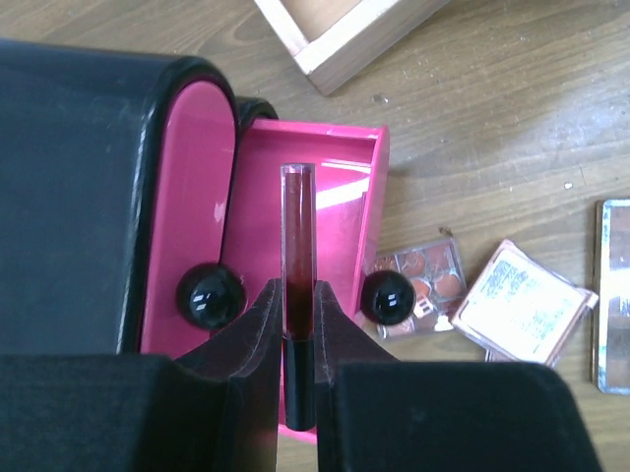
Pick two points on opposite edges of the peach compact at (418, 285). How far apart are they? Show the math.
Real size ≈ 6.3 cm
Endpoints: (412, 247), (425, 331)
Size in the image = sqrt((425 - 412)^2 + (331 - 247)^2) = 85 px
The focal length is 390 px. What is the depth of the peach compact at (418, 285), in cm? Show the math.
Depth = focal length * real size / size in the image = 390 * 6.3 / 85 = 28.9 cm
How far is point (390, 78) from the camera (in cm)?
28.9
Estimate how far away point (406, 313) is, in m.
0.202
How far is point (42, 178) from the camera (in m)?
0.148
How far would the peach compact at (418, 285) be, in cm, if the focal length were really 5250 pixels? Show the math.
Depth = focal length * real size / size in the image = 5250 * 6.3 / 85 = 389.1 cm
